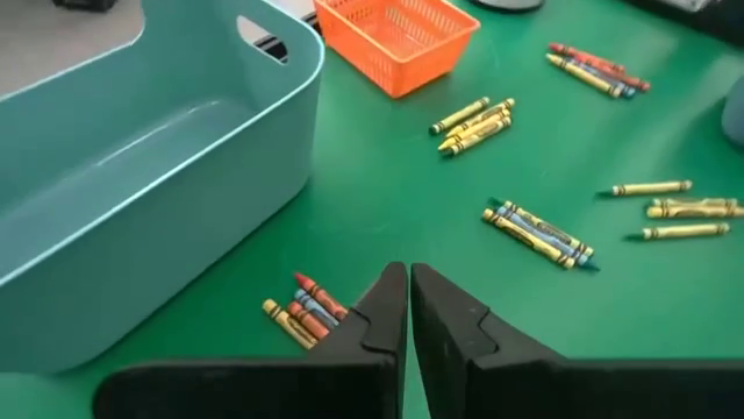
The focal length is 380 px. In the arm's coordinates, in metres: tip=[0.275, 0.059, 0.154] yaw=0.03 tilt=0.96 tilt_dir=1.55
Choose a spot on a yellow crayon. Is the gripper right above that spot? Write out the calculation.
Yellow crayon: at (291, 325)
Where the gripper would land: (373, 385)
Error right in the image ~ -0.056 m
Error up in the image ~ 0.036 m
Image right, in the arm's axes = (cos(yaw), sin(yaw)) = (cos(0.03), sin(0.03)) = (1.000, 0.030)
Image up, in the arm's axes = (-sin(yaw), cos(yaw)) = (-0.030, 1.000)
Move = error right * image right + error up * image up = -0.056 * (1.000, 0.030) + 0.036 * (-0.030, 1.000) = (-0.057, 0.034) m
Goal = tip + move = (0.275, 0.059) + (-0.057, 0.034) = (0.218, 0.093) m
Length of the move = sqrt((-0.057)**2 + 0.034**2) = 0.066 m
Lined up (within 0.02 m)? 0.066 >= 0.02, so no
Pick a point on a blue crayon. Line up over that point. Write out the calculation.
Blue crayon: at (306, 300)
Where the gripper would land: (373, 385)
Error right in the image ~ -0.047 m
Error up in the image ~ 0.053 m
Image right, in the arm's axes = (cos(yaw), sin(yaw)) = (cos(0.03), sin(0.03)) = (1.000, 0.030)
Image up, in the arm's axes = (-sin(yaw), cos(yaw)) = (-0.030, 1.000)
Move = error right * image right + error up * image up = -0.047 * (1.000, 0.030) + 0.053 * (-0.030, 1.000) = (-0.049, 0.052) m
Goal = tip + move = (0.275, 0.059) + (-0.049, 0.052) = (0.226, 0.111) m
Length of the move = sqrt((-0.049)**2 + 0.052**2) = 0.071 m
Lined up before moving (within 0.02 m)? 0.071 >= 0.02, so no
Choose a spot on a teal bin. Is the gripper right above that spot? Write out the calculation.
Teal bin: at (156, 143)
Where the gripper would land: (373, 385)
Error right in the image ~ -0.196 m
Error up in the image ~ 0.195 m
Image right, in the arm's axes = (cos(yaw), sin(yaw)) = (cos(0.03), sin(0.03)) = (1.000, 0.030)
Image up, in the arm's axes = (-sin(yaw), cos(yaw)) = (-0.030, 1.000)
Move = error right * image right + error up * image up = -0.196 * (1.000, 0.030) + 0.195 * (-0.030, 1.000) = (-0.202, 0.189) m
Goal = tip + move = (0.275, 0.059) + (-0.202, 0.189) = (0.073, 0.248) m
Length of the move = sqrt((-0.202)**2 + 0.189**2) = 0.277 m
Lined up (within 0.02 m)? 0.277 >= 0.02, so no
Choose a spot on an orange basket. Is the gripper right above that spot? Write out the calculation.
Orange basket: at (401, 38)
Where the gripper would land: (373, 385)
Error right in the image ~ 0.031 m
Error up in the image ~ 0.376 m
Image right, in the arm's axes = (cos(yaw), sin(yaw)) = (cos(0.03), sin(0.03)) = (1.000, 0.030)
Image up, in the arm's axes = (-sin(yaw), cos(yaw)) = (-0.030, 1.000)
Move = error right * image right + error up * image up = 0.031 * (1.000, 0.030) + 0.376 * (-0.030, 1.000) = (0.020, 0.377) m
Goal = tip + move = (0.275, 0.059) + (0.020, 0.377) = (0.295, 0.436) m
Length of the move = sqrt(0.020**2 + 0.377**2) = 0.378 m
Lined up (within 0.02 m)? 0.378 >= 0.02, so no
